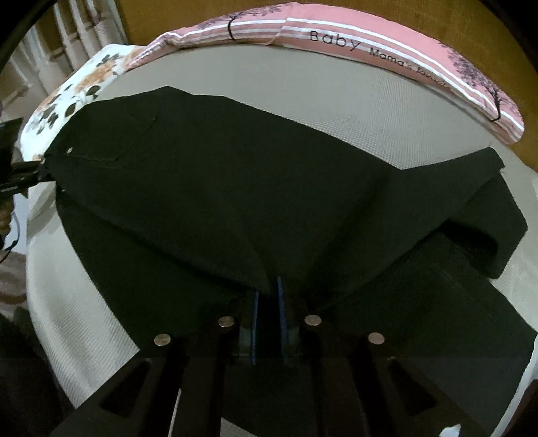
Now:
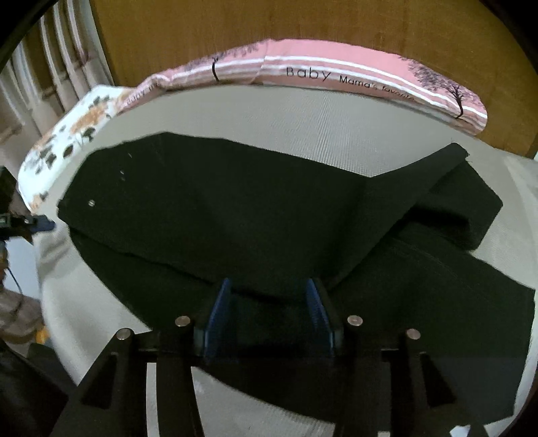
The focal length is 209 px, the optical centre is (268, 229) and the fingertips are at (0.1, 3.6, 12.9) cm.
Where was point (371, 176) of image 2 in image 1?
[401, 168]
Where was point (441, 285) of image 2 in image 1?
[452, 314]
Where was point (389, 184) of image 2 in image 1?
[422, 183]
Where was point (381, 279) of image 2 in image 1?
[389, 300]
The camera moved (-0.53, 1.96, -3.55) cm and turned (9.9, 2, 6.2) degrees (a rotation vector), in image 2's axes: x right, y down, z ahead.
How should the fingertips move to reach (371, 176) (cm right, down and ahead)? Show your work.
In image 1: (401, 168)
Lens distortion: too large to triangulate
Depth ≈ 22.4 cm
Right of the camera ≈ 12.4 cm
Down from the camera ≈ -6.4 cm
Offset = (right, down, depth) − fingertips = (12.4, -6.4, 22.4) − (0.1, 3.6, 12.9) = (12.3, -10.0, 9.5) cm
Between the fingers? no
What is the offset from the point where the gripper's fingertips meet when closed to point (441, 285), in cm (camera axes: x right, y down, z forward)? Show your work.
In image 1: (452, 314)
Lens distortion: too large to triangulate
Depth ≈ 14.1 cm
Right of the camera ≈ 16.4 cm
Down from the camera ≈ 5.3 cm
Offset = (right, down, depth) − fingertips = (16.4, 5.3, 14.1) − (0.1, 3.6, 12.9) = (16.3, 1.7, 1.2) cm
Between the fingers? no
